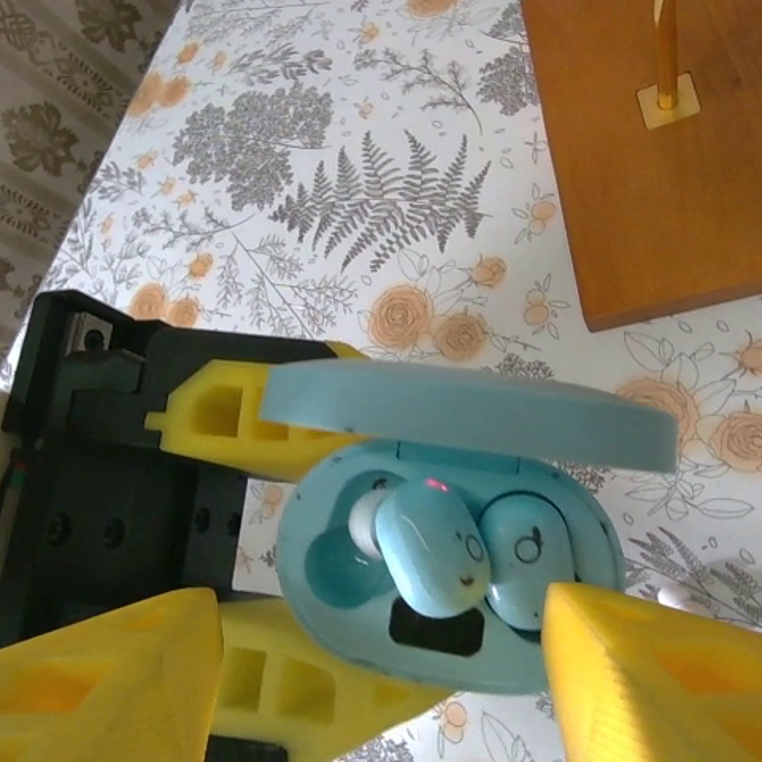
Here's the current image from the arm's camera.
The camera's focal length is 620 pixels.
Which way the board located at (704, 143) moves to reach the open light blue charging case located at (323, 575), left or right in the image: left.
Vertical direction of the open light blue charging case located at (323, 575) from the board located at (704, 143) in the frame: down
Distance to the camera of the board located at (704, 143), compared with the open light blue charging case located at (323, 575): farther.
